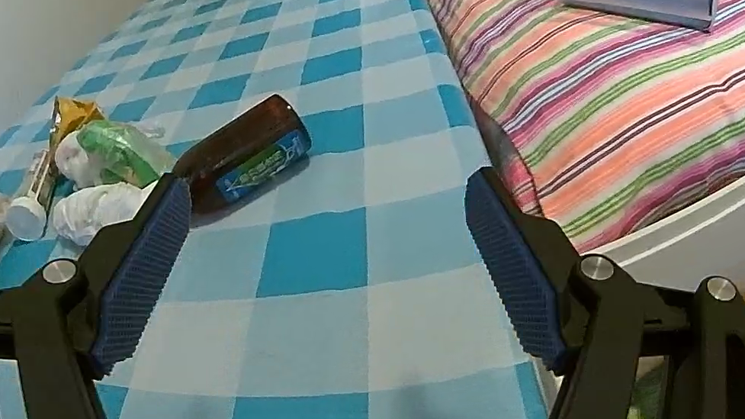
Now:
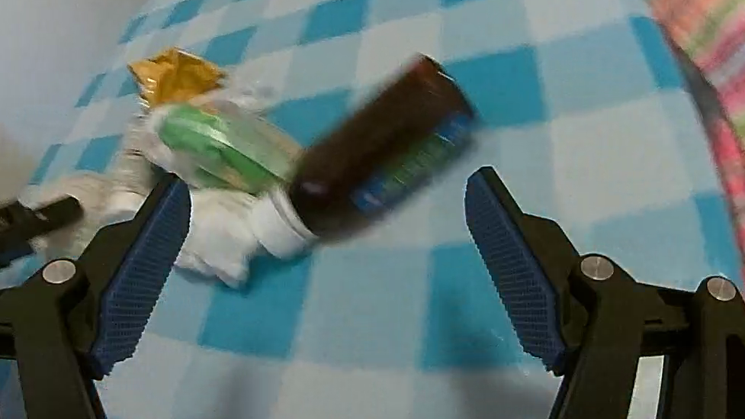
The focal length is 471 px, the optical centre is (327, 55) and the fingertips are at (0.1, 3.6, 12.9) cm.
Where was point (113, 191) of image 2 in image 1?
[9, 204]
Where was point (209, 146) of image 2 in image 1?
[116, 147]
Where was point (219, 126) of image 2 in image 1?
[125, 136]
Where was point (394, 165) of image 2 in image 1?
[246, 164]
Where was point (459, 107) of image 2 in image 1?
[299, 129]
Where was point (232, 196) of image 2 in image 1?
[127, 183]
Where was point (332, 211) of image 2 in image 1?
[199, 196]
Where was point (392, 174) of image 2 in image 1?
[244, 171]
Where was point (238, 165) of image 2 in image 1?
[134, 166]
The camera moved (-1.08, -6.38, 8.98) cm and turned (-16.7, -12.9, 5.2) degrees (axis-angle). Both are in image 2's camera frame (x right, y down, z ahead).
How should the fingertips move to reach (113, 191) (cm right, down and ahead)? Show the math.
In image 1: (9, 204)
Lens distortion: too large to triangulate
Depth by eye ≈ 28.4 cm
Right of the camera ≈ -14.4 cm
Down from the camera ≈ 9.2 cm
Offset = (right, down, depth) − fingertips = (-14.4, 9.2, 28.4) − (0.1, 3.6, 12.9) = (-14.5, 5.6, 15.5) cm
Between the fingers? no
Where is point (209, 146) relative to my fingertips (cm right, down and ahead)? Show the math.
In image 1: (116, 147)
Lens distortion: too large to triangulate
Depth by eye ≈ 23.3 cm
Right of the camera ≈ -6.1 cm
Down from the camera ≈ 4.7 cm
Offset = (right, down, depth) − fingertips = (-6.1, 4.7, 23.3) − (0.1, 3.6, 12.9) = (-6.2, 1.1, 10.4) cm
Between the fingers? no
